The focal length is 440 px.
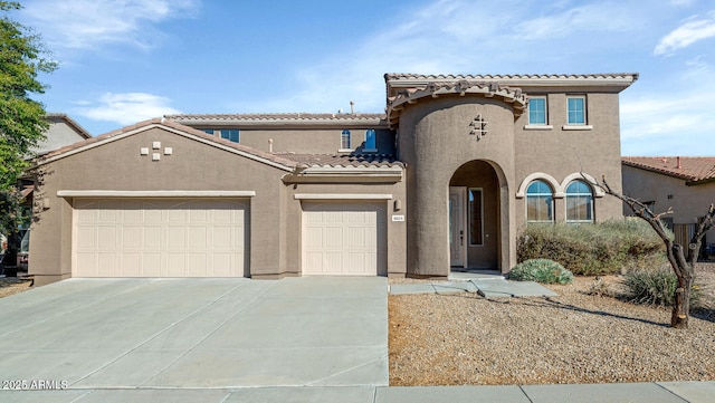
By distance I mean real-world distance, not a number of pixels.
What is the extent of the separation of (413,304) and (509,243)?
186 inches

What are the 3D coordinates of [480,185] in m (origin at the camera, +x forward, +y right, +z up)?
(14.49, 4.05, 0.51)

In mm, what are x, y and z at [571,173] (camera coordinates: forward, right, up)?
(15016, 7266, 949)

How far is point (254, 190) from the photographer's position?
1212 cm

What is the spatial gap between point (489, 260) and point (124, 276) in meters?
11.1

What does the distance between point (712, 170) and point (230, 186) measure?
21457 millimetres

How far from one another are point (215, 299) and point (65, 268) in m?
5.35

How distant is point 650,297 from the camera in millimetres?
8844

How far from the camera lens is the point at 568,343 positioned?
21.6 ft

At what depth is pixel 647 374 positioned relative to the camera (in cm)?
548

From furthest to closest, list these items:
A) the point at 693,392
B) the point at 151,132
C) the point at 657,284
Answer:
the point at 151,132 → the point at 657,284 → the point at 693,392

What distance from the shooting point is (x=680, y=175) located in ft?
66.4

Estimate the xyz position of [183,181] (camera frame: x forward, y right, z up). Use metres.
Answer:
(12.20, -4.79, 0.55)

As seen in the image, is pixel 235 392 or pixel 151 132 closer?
pixel 235 392

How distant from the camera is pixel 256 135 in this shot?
18219mm

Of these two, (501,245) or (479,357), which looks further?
(501,245)

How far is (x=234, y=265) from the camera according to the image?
12.3 meters

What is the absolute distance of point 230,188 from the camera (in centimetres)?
1216

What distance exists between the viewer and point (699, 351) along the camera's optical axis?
6191 mm

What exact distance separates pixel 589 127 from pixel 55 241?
16.9m

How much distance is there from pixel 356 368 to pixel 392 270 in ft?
22.5

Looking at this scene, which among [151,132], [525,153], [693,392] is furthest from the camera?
[525,153]

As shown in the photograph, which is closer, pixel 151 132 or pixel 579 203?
pixel 151 132
